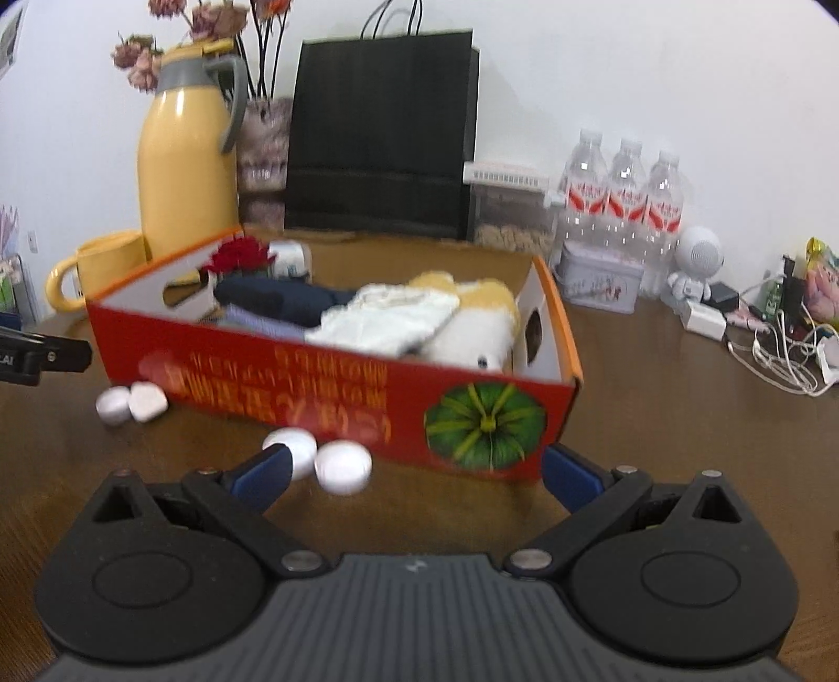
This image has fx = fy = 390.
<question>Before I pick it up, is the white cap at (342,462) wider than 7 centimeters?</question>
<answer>no</answer>
